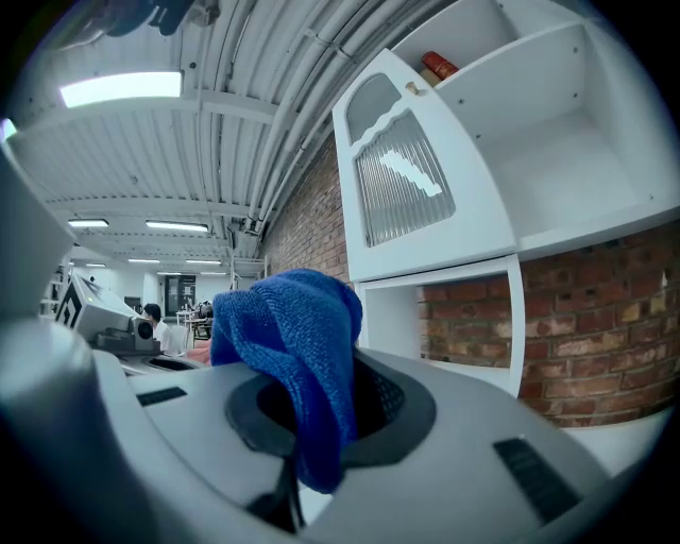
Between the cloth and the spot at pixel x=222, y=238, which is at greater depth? The spot at pixel x=222, y=238.
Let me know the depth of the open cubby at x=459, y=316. 41.8 centimetres.
